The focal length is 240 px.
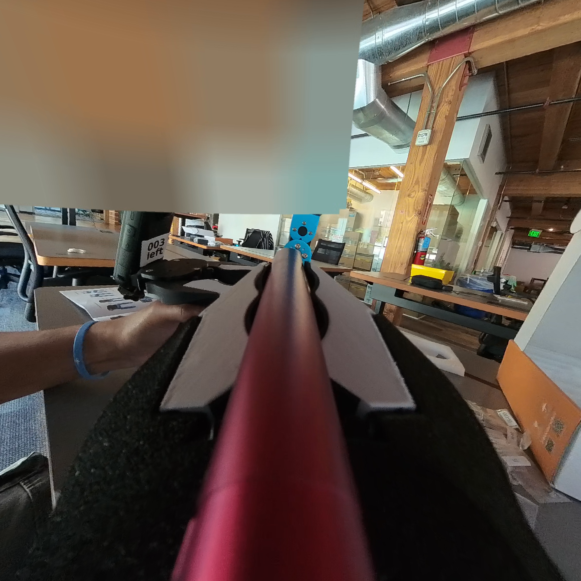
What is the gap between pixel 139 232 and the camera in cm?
22.7

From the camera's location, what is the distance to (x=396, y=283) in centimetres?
133.2

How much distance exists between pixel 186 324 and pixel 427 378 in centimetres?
8.2

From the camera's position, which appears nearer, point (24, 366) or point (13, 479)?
point (24, 366)

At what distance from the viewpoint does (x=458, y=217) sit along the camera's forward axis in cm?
426.5

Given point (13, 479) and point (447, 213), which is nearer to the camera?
point (13, 479)

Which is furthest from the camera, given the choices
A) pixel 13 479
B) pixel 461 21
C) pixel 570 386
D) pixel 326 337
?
pixel 461 21

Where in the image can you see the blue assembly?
(300, 239)

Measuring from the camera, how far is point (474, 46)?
2.115 metres

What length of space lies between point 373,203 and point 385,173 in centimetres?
54.6

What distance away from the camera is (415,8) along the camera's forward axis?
2015 millimetres

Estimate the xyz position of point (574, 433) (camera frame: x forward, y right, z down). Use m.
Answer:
(0.241, 0.281, 0.142)

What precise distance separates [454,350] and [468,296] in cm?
82.6

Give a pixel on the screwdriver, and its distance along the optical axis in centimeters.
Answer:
[283, 408], 4.9 centimeters

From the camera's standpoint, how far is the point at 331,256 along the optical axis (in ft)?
9.326

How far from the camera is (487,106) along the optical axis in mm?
3375

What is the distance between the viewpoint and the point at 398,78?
259.8cm

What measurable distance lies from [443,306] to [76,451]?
149.0cm

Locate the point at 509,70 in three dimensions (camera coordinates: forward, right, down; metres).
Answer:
(3.102, 2.786, -2.802)
